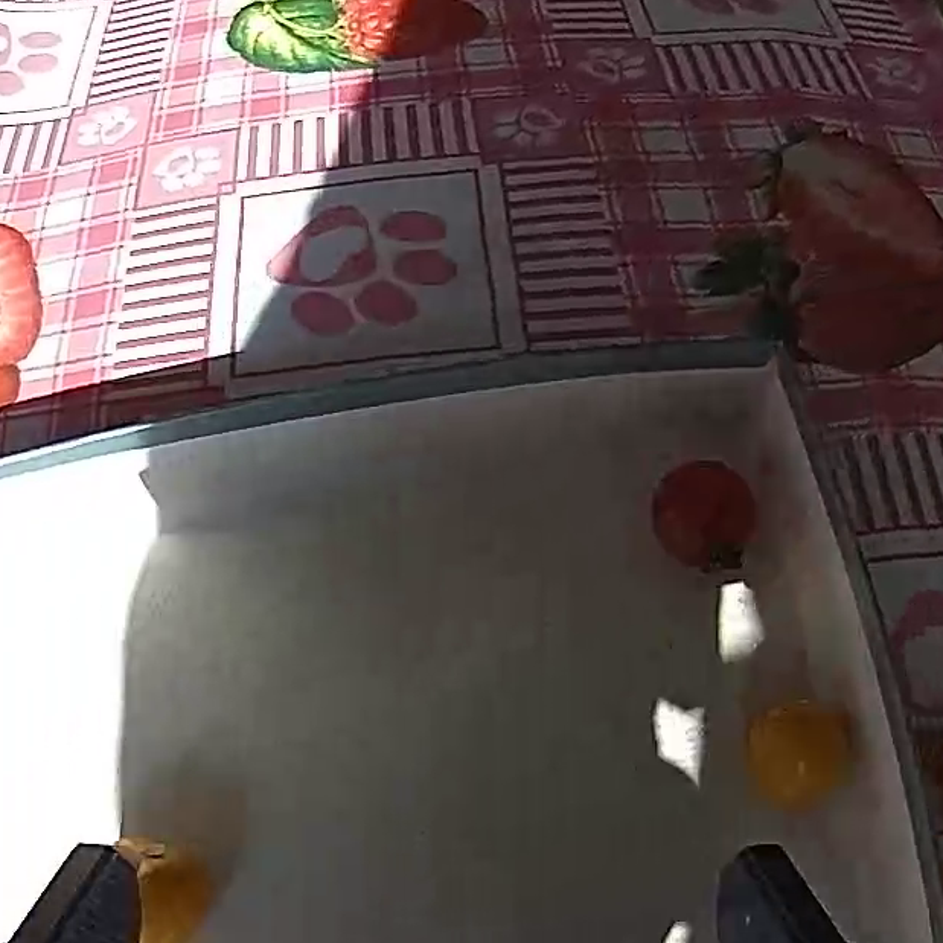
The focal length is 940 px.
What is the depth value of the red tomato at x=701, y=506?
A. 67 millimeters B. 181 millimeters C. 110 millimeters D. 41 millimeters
B
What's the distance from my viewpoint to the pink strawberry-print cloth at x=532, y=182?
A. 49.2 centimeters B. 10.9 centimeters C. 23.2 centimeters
C
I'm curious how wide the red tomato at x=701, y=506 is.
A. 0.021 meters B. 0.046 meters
A
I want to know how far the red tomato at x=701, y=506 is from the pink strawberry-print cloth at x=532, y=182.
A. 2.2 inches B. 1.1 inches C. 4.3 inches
C
